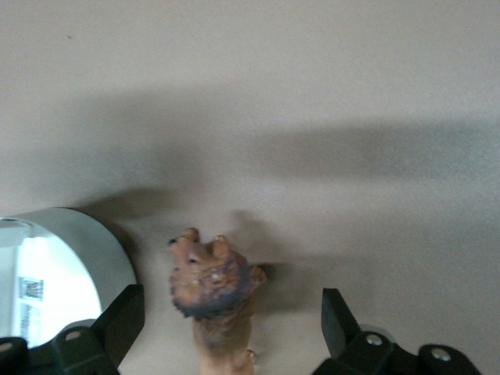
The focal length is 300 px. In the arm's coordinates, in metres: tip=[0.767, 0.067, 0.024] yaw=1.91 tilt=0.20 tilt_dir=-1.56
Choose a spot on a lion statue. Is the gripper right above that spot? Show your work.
Lion statue: pixel (212, 283)
Where the gripper would land: (233, 305)
Error right in the picture ≈ 0.003 m
Error up in the picture ≈ 0.027 m
Picture right, in the arm's axes = (cos(yaw), sin(yaw)) = (cos(1.91), sin(1.91)) = (-0.333, 0.943)
Picture up, in the arm's axes = (-sin(yaw), cos(yaw)) = (-0.943, -0.333)
Move = error right × picture right + error up × picture up = 0.003 × (-0.333, 0.943) + 0.027 × (-0.943, -0.333) = (-0.026, -0.006) m
Goal = tip + move = (0.767, 0.067) + (-0.026, -0.006) = (0.741, 0.061) m
Distance to move = √((-0.026)² + (-0.006)²) = 0.027 m
Lined up (within 0.02 m)? 0.027 ≥ 0.02, so no
